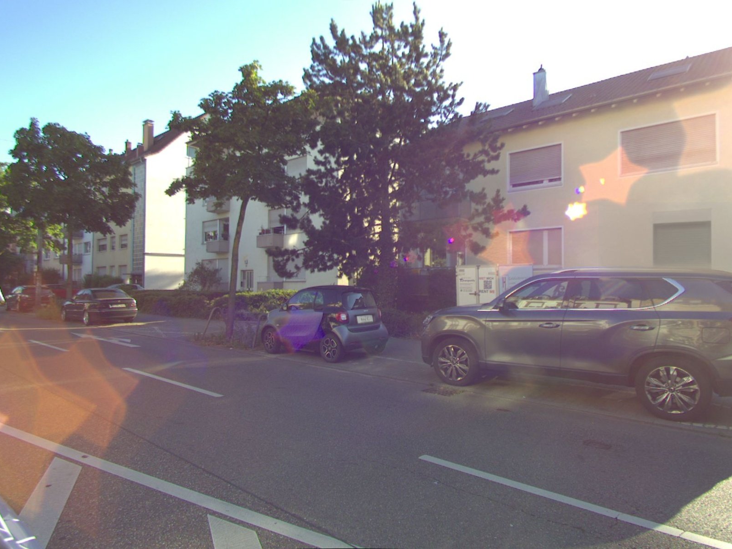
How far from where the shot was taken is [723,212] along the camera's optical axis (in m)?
14.4

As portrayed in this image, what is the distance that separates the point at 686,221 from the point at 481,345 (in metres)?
12.1

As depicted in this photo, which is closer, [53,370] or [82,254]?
[53,370]

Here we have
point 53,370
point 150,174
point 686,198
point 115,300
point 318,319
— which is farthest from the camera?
point 150,174

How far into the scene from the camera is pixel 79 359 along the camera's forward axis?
9150 millimetres

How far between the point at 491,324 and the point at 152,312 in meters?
20.0

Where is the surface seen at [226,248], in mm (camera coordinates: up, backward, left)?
(1774, -31197, 9650)

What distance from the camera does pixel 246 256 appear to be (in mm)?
30043

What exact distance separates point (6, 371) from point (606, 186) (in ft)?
58.2

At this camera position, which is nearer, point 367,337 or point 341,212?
point 367,337

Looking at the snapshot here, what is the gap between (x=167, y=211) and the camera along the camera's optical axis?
40.0 m

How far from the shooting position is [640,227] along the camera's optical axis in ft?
52.2

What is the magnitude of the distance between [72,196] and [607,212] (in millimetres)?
21021

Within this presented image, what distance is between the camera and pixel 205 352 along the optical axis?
10.8m

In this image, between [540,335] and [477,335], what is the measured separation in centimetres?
92

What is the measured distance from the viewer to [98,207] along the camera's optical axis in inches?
749

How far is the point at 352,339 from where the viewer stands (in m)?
9.22

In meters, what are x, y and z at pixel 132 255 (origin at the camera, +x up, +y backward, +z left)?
(1.61, -39.94, 20.79)

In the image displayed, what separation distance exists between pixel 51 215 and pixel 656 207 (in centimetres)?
2495

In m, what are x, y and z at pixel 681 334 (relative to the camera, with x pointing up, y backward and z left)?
(-0.68, -5.46, -3.68)

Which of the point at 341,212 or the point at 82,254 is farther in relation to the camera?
the point at 82,254

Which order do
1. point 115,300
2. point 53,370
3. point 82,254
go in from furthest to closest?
point 82,254 → point 115,300 → point 53,370

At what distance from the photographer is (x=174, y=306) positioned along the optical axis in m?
21.7
